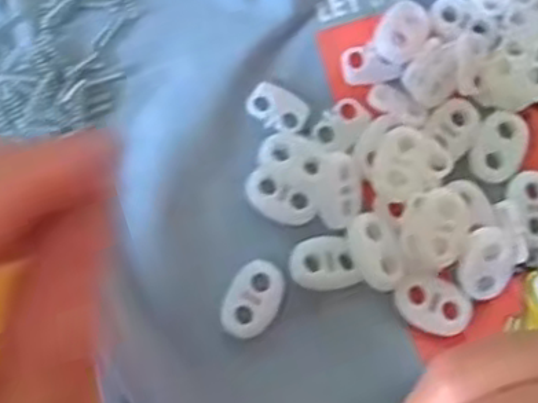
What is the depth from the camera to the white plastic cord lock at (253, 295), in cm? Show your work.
Edges: (271, 262), (234, 337)
Physical span across the line of sight ≈ 2.4 cm
Span in the image = sqrt((271 - 234)^2 + (337 - 262)^2) = 84 px
Focal length ≈ 860 px
Depth = focal length * physical span / span in the image = 860 * 2.4 / 84 = 24.6 cm
